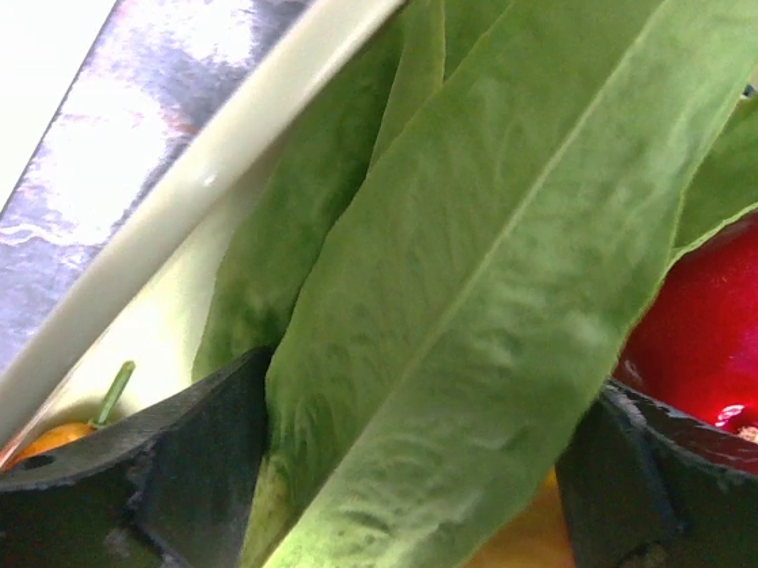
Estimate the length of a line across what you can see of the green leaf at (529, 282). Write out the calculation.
Real span ≈ 5.4 cm
Edges: (362, 187), (623, 336)
Span in pixels = √((623 - 362)² + (336 - 187)²) = 301 px
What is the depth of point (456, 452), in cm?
9.5
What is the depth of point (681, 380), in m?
0.123
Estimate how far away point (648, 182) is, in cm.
8.1
